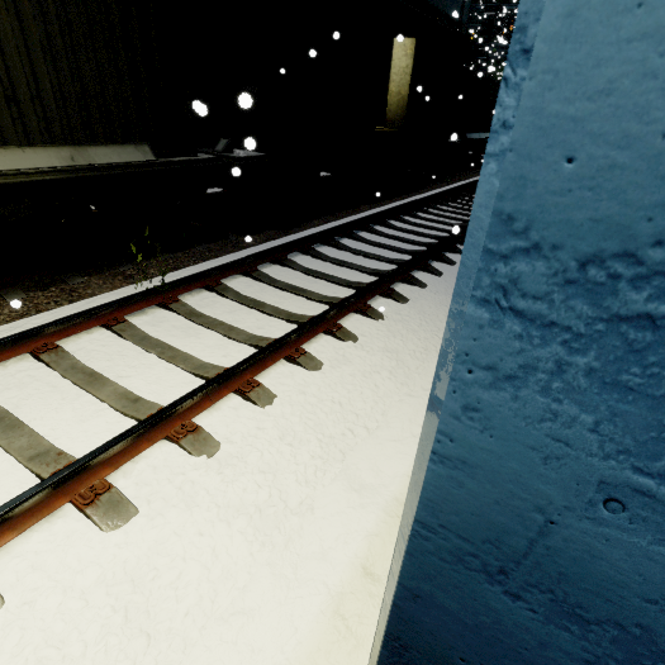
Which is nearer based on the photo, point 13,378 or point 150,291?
point 13,378

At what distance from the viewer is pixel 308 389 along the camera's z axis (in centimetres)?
411

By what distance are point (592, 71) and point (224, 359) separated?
13.9ft

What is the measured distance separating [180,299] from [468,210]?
978 cm

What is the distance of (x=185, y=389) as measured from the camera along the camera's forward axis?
4004mm

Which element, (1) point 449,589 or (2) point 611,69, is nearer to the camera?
(2) point 611,69

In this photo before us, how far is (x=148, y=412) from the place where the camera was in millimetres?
3587

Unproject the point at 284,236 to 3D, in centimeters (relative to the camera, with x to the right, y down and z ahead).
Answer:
(-105, -212, 918)

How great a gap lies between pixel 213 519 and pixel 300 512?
2.04 feet

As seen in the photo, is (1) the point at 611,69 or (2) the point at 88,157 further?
(2) the point at 88,157

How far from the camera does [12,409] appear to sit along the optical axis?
144 inches

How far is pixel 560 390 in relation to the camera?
0.81 m

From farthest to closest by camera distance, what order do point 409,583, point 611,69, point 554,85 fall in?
point 409,583 → point 554,85 → point 611,69

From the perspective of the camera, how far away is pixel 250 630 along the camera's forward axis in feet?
7.54

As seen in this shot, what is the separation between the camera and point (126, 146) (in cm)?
647

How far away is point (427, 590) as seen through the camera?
4.25 ft

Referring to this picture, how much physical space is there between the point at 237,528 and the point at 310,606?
71 cm

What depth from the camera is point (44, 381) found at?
4.02 metres

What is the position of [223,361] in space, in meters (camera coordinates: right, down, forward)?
(-1.18, 0.33, 4.47)

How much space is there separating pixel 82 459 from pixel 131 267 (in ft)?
15.2

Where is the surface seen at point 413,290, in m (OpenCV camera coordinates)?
(1.33, -0.66, 6.58)

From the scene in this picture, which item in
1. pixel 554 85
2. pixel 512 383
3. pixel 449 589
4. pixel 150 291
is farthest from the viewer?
pixel 150 291

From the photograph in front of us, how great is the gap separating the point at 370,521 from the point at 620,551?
231cm
